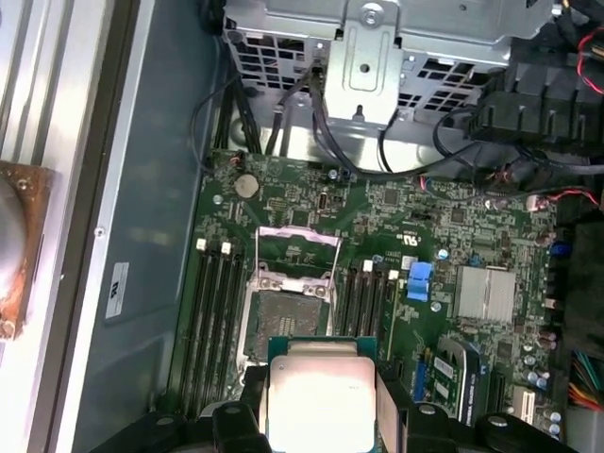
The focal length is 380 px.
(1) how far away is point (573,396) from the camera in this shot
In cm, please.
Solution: 28.5cm.
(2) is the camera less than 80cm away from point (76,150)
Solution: Yep.
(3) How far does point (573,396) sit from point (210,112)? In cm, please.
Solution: 36.9cm.
